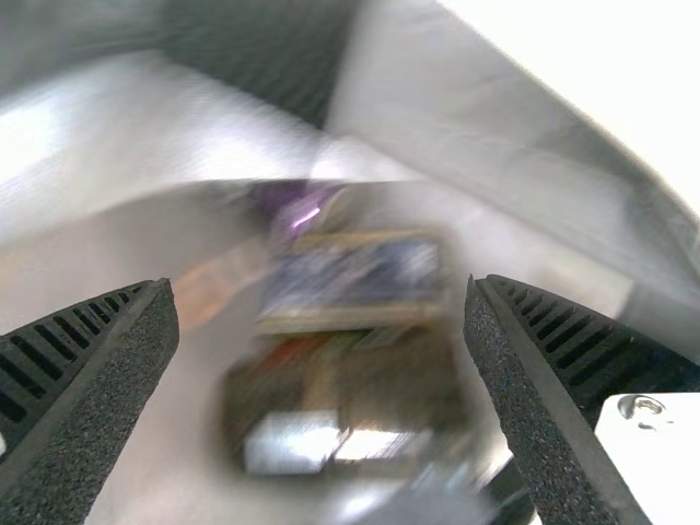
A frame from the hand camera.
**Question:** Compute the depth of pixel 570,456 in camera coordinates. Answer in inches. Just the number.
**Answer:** 2.4

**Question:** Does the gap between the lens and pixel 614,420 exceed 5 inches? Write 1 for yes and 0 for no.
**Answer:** 0

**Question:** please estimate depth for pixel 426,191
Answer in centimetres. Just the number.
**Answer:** 29.7

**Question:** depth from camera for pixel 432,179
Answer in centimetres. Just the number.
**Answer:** 30.0

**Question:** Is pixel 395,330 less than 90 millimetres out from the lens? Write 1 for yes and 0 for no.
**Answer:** 0

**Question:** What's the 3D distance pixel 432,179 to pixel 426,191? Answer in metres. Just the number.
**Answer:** 0.011

